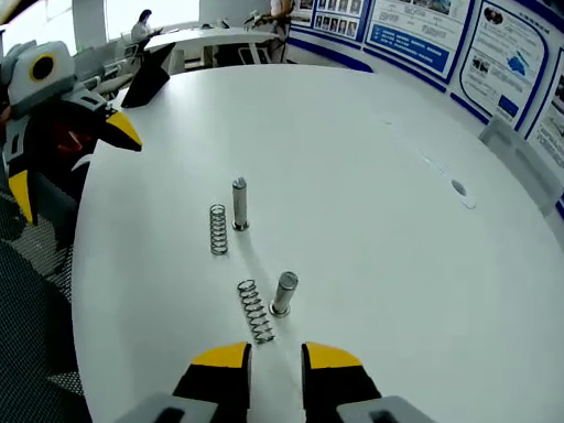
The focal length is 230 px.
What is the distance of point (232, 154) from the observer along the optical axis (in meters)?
0.305

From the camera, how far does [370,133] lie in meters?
0.406

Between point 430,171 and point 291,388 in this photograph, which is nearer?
point 291,388

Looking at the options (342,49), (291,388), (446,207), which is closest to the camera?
(291,388)

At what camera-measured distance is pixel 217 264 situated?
19.6 cm

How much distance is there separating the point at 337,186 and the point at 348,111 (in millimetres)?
270

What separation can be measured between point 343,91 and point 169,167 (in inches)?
19.69

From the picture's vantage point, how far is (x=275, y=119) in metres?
0.388

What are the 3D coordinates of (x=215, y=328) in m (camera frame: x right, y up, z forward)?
(-0.052, -0.090, 0.159)

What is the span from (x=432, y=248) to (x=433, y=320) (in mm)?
93

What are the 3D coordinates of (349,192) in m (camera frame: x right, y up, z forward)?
(0.084, 0.025, 0.282)

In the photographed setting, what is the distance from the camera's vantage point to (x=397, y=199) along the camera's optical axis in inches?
11.32

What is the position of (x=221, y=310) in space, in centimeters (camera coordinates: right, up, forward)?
(-4.8, -7.8, 17.0)

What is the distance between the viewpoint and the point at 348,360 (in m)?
0.077

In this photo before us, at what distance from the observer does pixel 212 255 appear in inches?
7.99

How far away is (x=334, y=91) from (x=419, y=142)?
25.5 cm

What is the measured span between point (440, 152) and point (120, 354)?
2.061 feet

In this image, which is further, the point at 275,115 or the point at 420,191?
the point at 275,115

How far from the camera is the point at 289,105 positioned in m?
0.440

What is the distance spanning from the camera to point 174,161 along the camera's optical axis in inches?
11.27

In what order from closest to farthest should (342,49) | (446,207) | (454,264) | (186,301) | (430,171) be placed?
(186,301)
(454,264)
(446,207)
(430,171)
(342,49)

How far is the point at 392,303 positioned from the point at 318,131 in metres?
0.292

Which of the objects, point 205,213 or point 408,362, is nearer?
point 408,362
